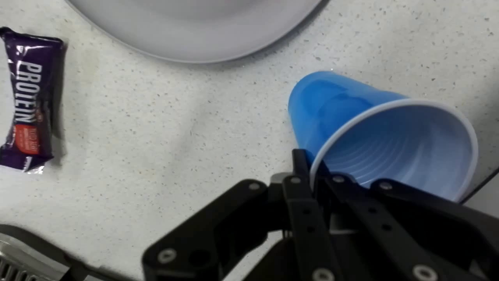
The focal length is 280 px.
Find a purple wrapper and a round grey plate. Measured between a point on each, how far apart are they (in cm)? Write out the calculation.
Purple wrapper: at (33, 51), depth ~ 25.3 cm
Round grey plate: at (195, 31), depth ~ 25.0 cm
Difference in the image plane ~ 14.5 cm
Depth difference = 25.3 - 25.0 = 0.3 cm
Straight-line distance = sqrt(difference in the image plane**2 + depth difference**2) = sqrt(14.5**2 + 0.3**2) = 14.5 cm
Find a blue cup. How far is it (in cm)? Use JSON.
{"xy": [409, 127], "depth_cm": 17.8}
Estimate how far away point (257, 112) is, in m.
0.286
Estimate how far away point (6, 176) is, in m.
0.339
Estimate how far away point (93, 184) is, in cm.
33.7
